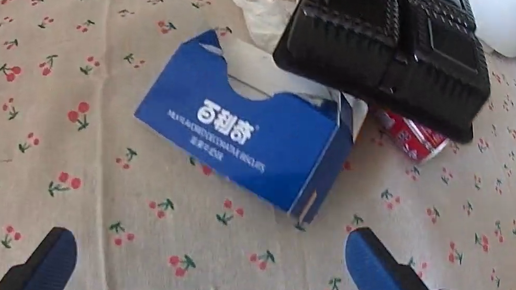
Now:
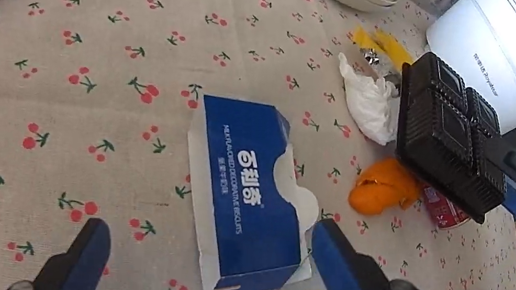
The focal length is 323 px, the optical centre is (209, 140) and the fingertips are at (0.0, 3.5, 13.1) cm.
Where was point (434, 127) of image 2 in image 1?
[309, 5]
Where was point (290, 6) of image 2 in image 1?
out of view
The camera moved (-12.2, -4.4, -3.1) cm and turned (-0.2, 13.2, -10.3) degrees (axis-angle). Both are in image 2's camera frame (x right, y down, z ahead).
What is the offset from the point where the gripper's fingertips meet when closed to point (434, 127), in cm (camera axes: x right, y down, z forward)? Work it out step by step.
Match in image 1: (309, 5)
Lens distortion: too large to triangulate
Estimated depth ≈ 16.7 cm
Right of the camera ≈ 14.1 cm
Down from the camera ≈ -0.8 cm
Offset = (right, down, depth) − fingertips = (14.1, -0.8, 16.7) − (0.0, 3.5, 13.1) = (14.1, -4.3, 3.6) cm
Would the fingertips close on that exact spot? no
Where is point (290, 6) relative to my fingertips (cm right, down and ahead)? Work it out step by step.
Match in image 1: out of view, so can't triangulate
Estimated depth ≈ 27.3 cm
Right of the camera ≈ 7.4 cm
Down from the camera ≈ -12.4 cm
Offset = (right, down, depth) − fingertips = (7.4, -12.4, 27.3) − (0.0, 3.5, 13.1) = (7.4, -15.9, 14.2) cm
Would the fingertips close on that exact spot? no
